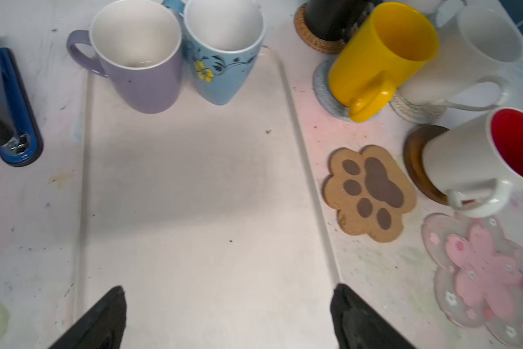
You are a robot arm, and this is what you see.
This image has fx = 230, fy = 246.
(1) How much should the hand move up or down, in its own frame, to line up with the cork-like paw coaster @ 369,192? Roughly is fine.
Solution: down by 8 cm
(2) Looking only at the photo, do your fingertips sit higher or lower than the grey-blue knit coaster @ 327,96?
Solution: lower
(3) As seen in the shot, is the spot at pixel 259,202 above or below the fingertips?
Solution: above
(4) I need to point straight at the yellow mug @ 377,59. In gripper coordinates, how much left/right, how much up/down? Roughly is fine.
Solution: right by 17 cm / up by 7 cm
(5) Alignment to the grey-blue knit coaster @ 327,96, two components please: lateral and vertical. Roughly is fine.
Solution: right by 15 cm / up by 1 cm
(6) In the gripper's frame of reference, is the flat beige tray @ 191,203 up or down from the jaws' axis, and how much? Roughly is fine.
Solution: down by 7 cm
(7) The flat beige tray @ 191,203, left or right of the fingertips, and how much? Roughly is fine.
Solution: left by 4 cm
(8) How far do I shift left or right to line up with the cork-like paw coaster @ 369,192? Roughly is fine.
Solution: right by 19 cm
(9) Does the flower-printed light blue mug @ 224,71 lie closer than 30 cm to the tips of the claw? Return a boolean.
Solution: true
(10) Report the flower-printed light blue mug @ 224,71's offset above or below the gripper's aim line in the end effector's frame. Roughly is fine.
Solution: up by 6 cm
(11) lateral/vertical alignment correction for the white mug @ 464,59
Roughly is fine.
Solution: right by 28 cm / up by 6 cm
